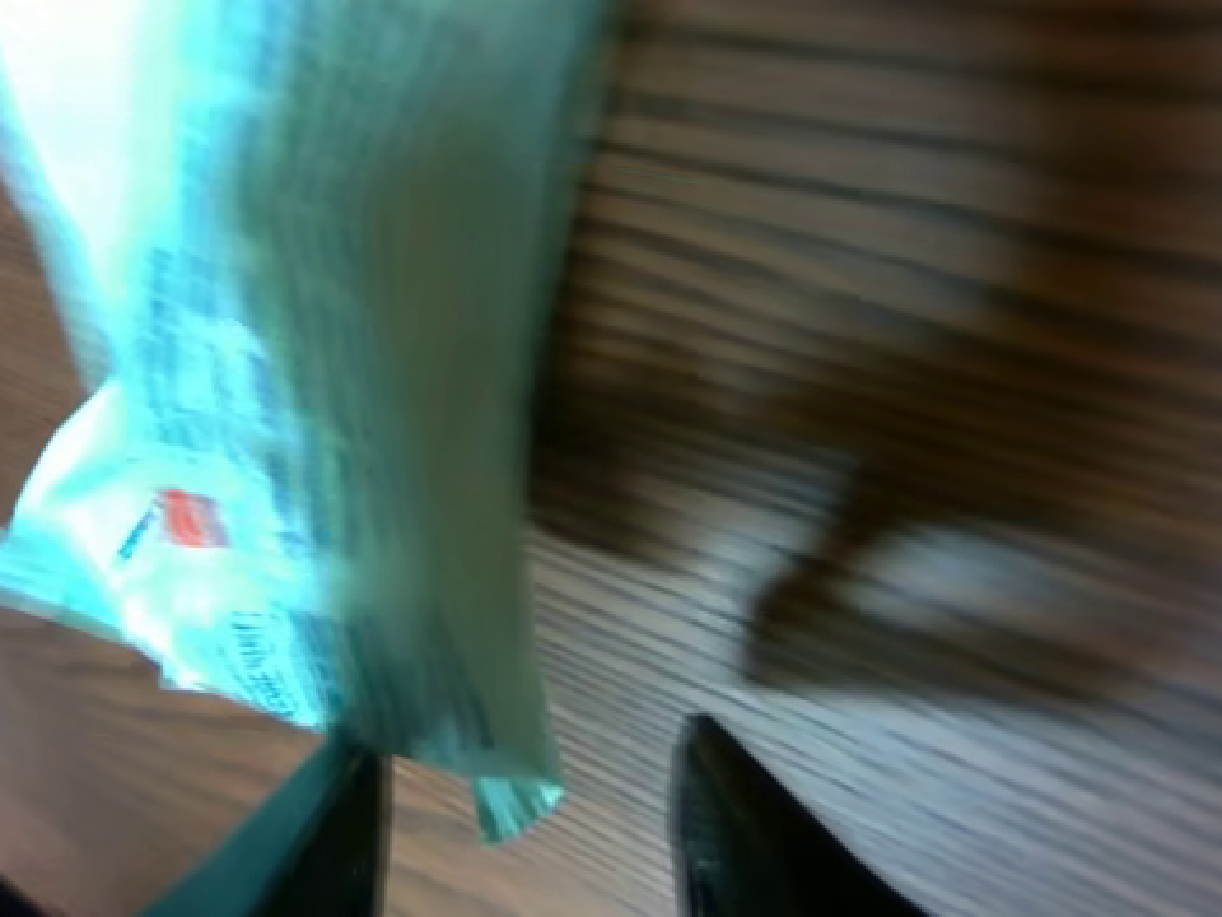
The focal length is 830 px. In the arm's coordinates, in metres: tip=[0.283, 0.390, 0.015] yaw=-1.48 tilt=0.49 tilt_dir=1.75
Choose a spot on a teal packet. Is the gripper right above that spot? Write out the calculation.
Teal packet: pixel (288, 164)
Where the gripper would land: (525, 758)
Offset right in the picture ≈ -0.015 m
Offset up in the picture ≈ 0.066 m
Picture right, in the arm's axes = (cos(yaw), sin(yaw)) = (cos(-1.48), sin(-1.48)) = (0.091, -0.996)
Picture up, in the arm's axes = (-sin(yaw), cos(yaw)) = (0.996, 0.091)
Move = offset right * picture right + offset up * picture up = -0.015 * (0.091, -0.996) + 0.066 * (0.996, 0.091) = (0.064, 0.021) m
Goal = tip + move = (0.283, 0.390) + (0.064, 0.021) = (0.347, 0.411) m
Distance to move = sqrt(0.064^2 + 0.021^2) = 0.067 m
Lined up (within 0.02 m)? 0.067 >= 0.02, so no
